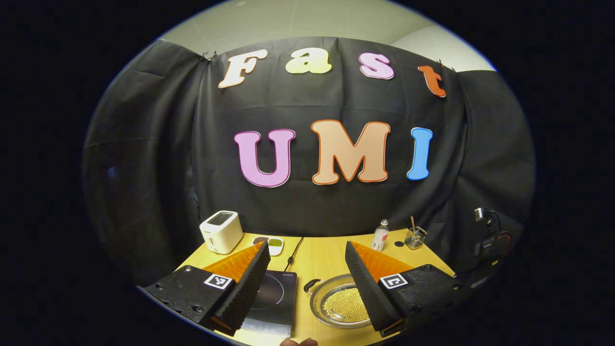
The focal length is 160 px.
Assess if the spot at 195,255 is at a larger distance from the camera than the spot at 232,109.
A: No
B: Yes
A
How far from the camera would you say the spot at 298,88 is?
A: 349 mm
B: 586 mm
B
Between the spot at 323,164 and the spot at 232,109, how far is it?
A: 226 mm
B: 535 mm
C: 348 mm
B
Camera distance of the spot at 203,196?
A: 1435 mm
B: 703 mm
B
